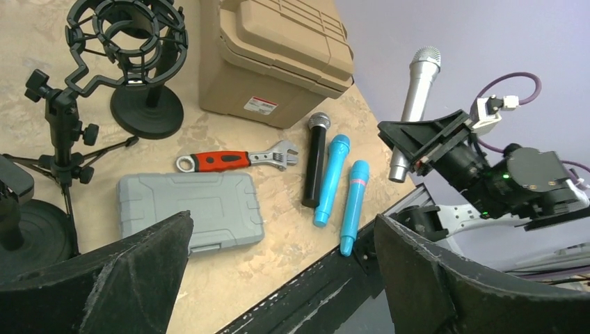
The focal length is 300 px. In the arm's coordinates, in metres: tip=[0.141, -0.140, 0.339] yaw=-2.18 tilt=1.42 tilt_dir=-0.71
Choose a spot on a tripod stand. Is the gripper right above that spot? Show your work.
Tripod stand: pixel (60, 166)
Going straight down, the gripper lands at: (151, 300)
Offset right in the picture ≈ -0.138 m
Offset up in the picture ≈ 0.119 m
Picture right, in the arm's axes = (cos(yaw), sin(yaw)) = (cos(-2.18), sin(-2.18)) = (-0.572, -0.820)
Picture up, in the arm's axes = (-sin(yaw), cos(yaw)) = (0.820, -0.572)
Move = offset right × picture right + offset up × picture up = -0.138 × (-0.572, -0.820) + 0.119 × (0.820, -0.572) = (0.177, 0.045) m
New position = tip + move = (0.141, -0.140) + (0.177, 0.045) = (0.318, -0.095) m
Length of the move = √(0.177² + 0.045²) = 0.183 m
Lined up (within 0.02 m)? 0.183 ≥ 0.02, so no
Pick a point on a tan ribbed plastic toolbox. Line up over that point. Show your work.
Tan ribbed plastic toolbox: pixel (275, 65)
Going straight down, the gripper lands at: (151, 300)
Offset right in the picture ≈ 0.067 m
Offset up in the picture ≈ 0.311 m
Picture right, in the arm's axes = (cos(yaw), sin(yaw)) = (cos(-2.18), sin(-2.18)) = (-0.572, -0.820)
Picture up, in the arm's axes = (-sin(yaw), cos(yaw)) = (0.820, -0.572)
Move = offset right × picture right + offset up × picture up = 0.067 × (-0.572, -0.820) + 0.311 × (0.820, -0.572) = (0.217, -0.233) m
New position = tip + move = (0.141, -0.140) + (0.217, -0.233) = (0.358, -0.373) m
Length of the move = √(0.217² + (-0.233)²) = 0.318 m
Already lined up (within 0.02 m)? 0.318 ≥ 0.02, so no
